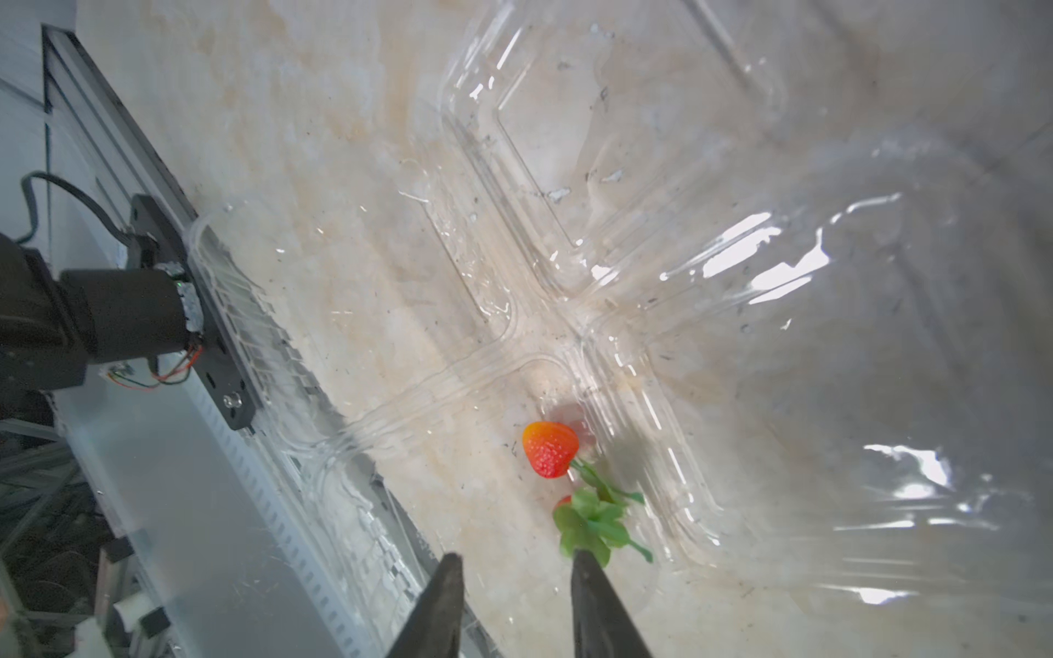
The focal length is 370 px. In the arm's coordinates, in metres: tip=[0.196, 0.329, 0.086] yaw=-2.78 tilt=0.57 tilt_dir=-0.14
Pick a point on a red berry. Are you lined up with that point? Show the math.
Red berry: at (549, 448)
Where the gripper would land: (606, 439)
Offset right in the image ≈ -0.017 m
Offset up in the image ≈ 0.000 m
Image right, in the arm's axes = (cos(yaw), sin(yaw)) = (cos(-2.78), sin(-2.78)) = (-0.935, -0.354)
Image up, in the arm's axes = (-sin(yaw), cos(yaw)) = (0.354, -0.935)
Move = offset right × image right + offset up × image up = -0.017 × (-0.935, -0.354) + 0.000 × (0.354, -0.935) = (0.016, 0.006) m
Goal = tip + move = (0.196, 0.329) + (0.016, 0.006) = (0.212, 0.335) m
Length of the move = √(0.016² + 0.006²) = 0.017 m
Lined up (within 0.02 m)? 0.017 < 0.02, so yes
